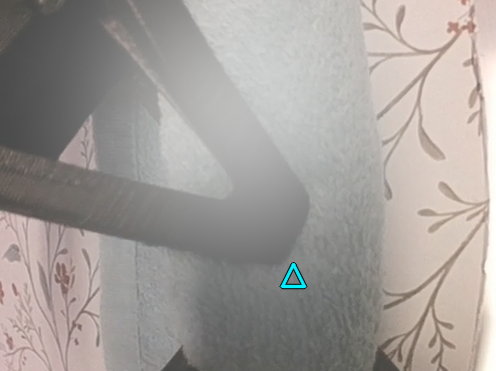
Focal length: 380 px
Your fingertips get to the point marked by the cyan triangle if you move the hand 0 centimeters to the right, 3 centimeters up and 0 centimeters back.
